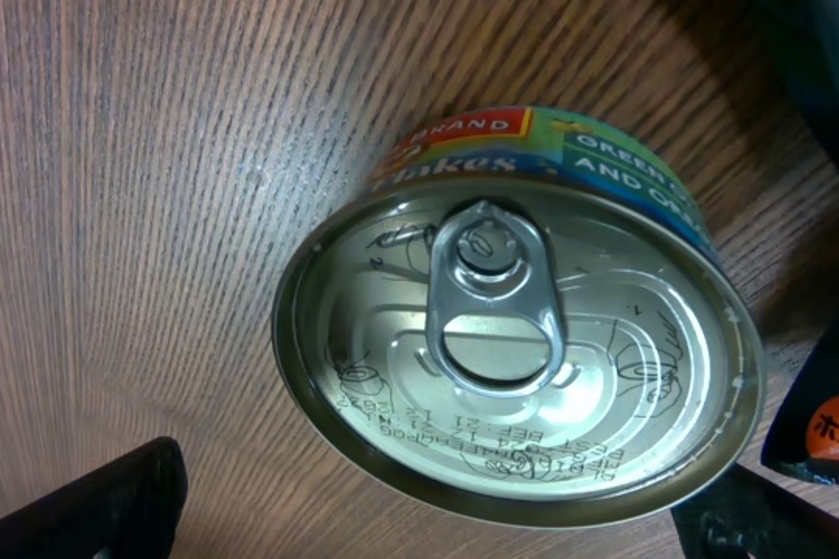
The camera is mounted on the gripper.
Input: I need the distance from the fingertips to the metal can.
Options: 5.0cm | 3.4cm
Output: 3.4cm
